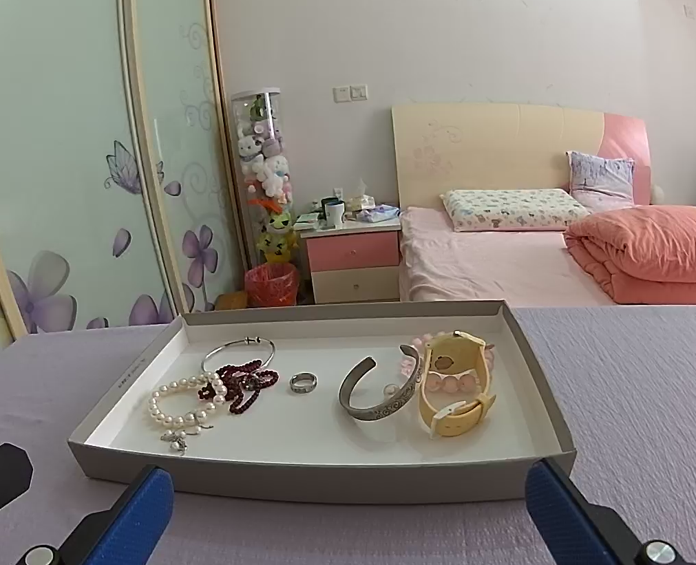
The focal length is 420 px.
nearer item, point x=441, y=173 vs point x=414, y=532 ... point x=414, y=532
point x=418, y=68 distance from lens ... 2.04 m
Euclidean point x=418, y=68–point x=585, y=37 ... 1.02 m
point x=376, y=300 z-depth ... 2.12 m
